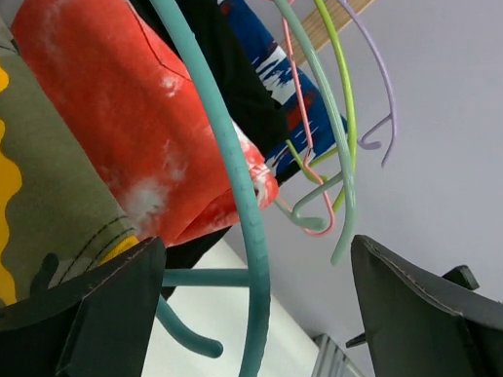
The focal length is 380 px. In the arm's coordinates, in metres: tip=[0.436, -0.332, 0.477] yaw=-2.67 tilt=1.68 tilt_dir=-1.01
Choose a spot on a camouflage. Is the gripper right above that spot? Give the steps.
Camouflage: at (15, 185)
Where the gripper would land: below the picture
Error right in the picture: about -0.086 m
Error up in the picture: about 0.035 m
Picture right, in the arm's axes = (cos(yaw), sin(yaw)) = (cos(-2.67), sin(-2.67)) = (-0.891, -0.454)
Picture up, in the arm's axes = (-sin(yaw), cos(yaw)) = (0.454, -0.891)
Move = error right * picture right + error up * picture up = -0.086 * (-0.891, -0.454) + 0.035 * (0.454, -0.891) = (0.093, 0.008) m
New position = tip + move = (0.436, -0.332) + (0.093, 0.008) = (0.529, -0.324) m
Distance to move = sqrt(0.093^2 + 0.008^2) = 0.093 m
Lined up (within 0.02 m)? 0.093 >= 0.02, so no
